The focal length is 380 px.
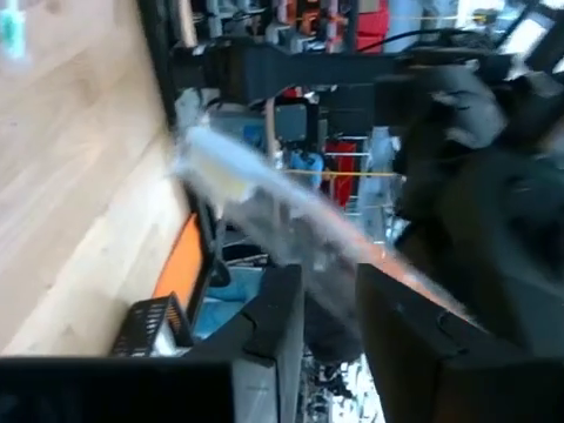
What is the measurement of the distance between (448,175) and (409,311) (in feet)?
0.36

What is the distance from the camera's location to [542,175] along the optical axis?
135 mm

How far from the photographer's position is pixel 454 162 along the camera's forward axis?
0.16 meters

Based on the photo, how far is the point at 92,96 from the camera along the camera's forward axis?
14.68 inches

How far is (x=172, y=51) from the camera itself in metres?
0.50

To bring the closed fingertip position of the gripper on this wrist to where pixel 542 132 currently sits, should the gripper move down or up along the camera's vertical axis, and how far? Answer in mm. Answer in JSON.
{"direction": "up", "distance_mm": 49}

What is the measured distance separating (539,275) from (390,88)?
16.5 centimetres

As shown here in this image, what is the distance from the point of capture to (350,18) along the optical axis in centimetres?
188.9

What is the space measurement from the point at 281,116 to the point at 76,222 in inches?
73.99

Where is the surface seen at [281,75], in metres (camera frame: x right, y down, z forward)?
(-0.001, -0.176, 0.492)

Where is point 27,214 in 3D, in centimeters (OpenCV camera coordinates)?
(-19.8, 0.2, 29.7)

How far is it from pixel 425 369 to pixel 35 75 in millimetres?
348

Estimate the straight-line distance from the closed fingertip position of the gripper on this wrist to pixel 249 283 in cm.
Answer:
199.3

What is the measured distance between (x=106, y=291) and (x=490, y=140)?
0.39m

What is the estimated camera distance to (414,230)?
0.17 m

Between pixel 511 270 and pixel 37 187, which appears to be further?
pixel 37 187

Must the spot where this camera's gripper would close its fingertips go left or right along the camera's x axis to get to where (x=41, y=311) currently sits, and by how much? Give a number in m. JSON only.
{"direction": "left", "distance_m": 0.213}

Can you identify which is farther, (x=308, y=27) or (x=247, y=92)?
(x=308, y=27)

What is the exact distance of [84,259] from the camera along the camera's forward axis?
1.216 ft

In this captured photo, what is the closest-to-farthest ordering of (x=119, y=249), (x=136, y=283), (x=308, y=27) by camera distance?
(x=119, y=249), (x=136, y=283), (x=308, y=27)

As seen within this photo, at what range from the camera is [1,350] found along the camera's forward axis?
10.97 inches

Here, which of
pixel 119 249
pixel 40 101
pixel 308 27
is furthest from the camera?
pixel 308 27

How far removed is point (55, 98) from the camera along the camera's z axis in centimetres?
32.4

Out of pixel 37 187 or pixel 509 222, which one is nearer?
pixel 509 222

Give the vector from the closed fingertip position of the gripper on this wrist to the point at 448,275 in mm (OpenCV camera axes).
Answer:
(50, 5, 32)

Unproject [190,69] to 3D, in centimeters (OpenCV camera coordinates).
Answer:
(-12.2, -19.0, 50.9)

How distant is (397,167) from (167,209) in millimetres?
429
